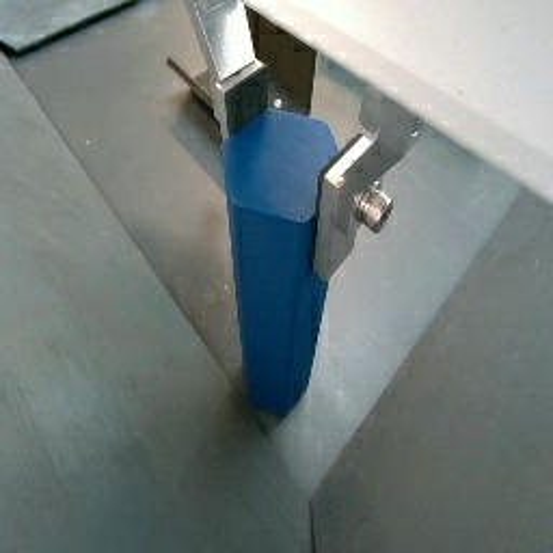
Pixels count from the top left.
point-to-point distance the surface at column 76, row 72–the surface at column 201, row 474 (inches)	15.8
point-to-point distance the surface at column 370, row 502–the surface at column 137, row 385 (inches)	5.4
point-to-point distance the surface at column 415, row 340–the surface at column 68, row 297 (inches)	9.8
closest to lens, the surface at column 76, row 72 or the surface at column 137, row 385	surface at column 137, row 385
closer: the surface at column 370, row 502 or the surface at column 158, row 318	surface at column 370, row 502
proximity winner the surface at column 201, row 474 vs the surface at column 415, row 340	surface at column 201, row 474
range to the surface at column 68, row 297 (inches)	7.8
